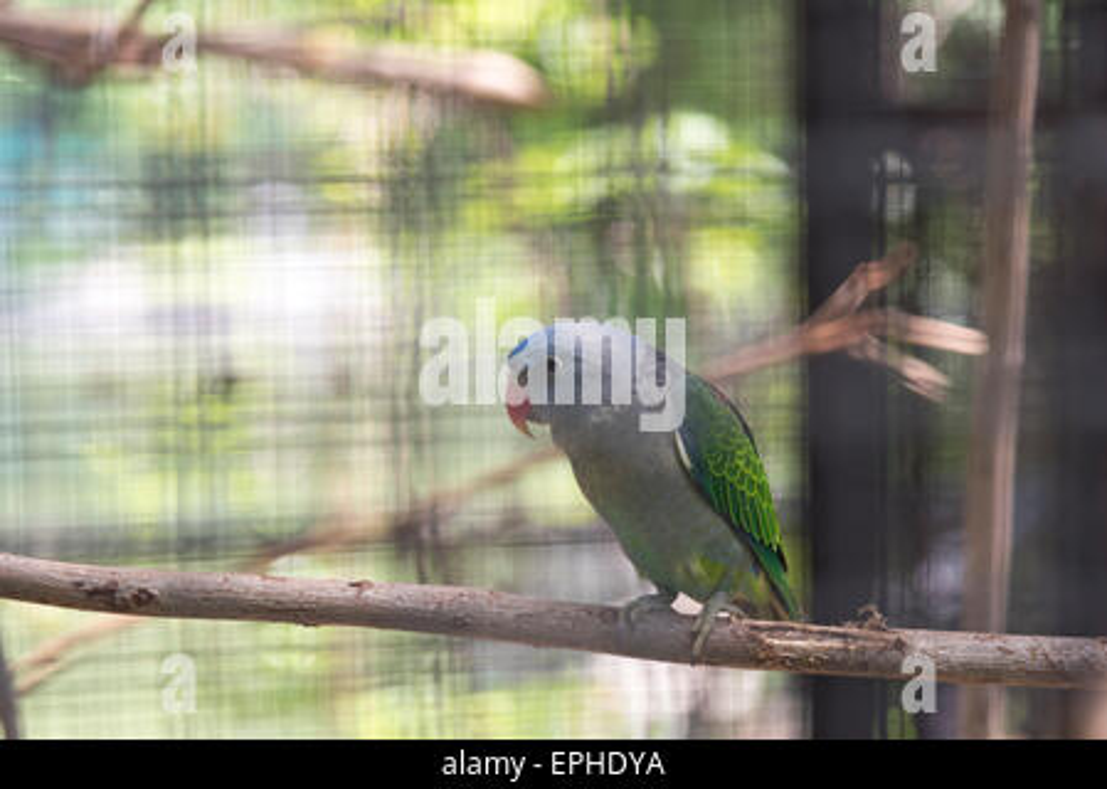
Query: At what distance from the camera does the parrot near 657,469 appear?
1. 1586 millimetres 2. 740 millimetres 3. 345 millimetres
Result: 2
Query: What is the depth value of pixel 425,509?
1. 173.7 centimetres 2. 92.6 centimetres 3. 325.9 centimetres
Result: 2
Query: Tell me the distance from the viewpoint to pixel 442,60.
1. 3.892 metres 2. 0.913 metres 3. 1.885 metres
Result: 2
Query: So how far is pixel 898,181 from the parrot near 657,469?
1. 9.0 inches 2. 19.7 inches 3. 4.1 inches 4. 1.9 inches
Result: 1
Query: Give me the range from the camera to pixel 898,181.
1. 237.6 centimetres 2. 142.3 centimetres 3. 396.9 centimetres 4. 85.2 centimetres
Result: 4
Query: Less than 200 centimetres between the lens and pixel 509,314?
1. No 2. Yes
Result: 2
